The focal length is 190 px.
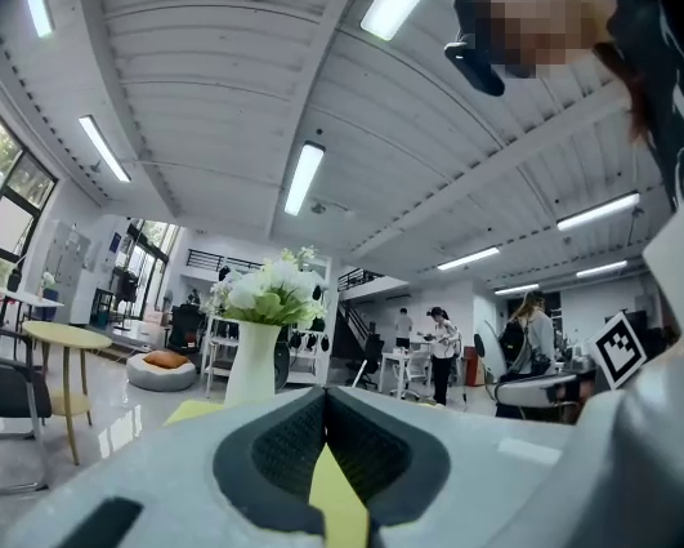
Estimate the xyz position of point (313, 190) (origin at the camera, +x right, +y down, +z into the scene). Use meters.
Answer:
(-0.376, -1.165, 2.586)

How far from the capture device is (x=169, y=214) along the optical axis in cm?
276.2

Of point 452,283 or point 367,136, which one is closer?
point 367,136

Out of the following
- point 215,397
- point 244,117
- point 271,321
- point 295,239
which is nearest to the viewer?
point 271,321

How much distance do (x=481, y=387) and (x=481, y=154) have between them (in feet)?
16.617

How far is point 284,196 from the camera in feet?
8.870

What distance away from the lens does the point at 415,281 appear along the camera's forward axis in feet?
15.992

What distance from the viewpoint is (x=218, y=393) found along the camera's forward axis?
1.931m

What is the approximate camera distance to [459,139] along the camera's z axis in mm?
1608

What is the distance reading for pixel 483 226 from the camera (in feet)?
9.175

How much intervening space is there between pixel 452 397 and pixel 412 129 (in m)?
4.441

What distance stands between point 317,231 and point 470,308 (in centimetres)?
428.0

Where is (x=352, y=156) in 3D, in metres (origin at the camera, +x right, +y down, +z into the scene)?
(0.130, -1.308, 2.026)

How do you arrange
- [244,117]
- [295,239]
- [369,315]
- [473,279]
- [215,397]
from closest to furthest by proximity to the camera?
[244,117], [215,397], [295,239], [473,279], [369,315]

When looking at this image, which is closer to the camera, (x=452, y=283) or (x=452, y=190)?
(x=452, y=190)

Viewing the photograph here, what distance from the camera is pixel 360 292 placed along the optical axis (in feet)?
17.171

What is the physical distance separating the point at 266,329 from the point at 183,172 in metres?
3.165

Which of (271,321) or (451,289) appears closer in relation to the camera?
(271,321)

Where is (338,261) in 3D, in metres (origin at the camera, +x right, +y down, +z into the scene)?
(-0.080, -0.278, 4.140)

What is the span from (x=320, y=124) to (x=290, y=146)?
35.9 cm

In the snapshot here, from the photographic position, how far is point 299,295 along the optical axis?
303 mm

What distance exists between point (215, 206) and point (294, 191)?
1.850 meters

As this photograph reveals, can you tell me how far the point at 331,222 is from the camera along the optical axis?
3.316m
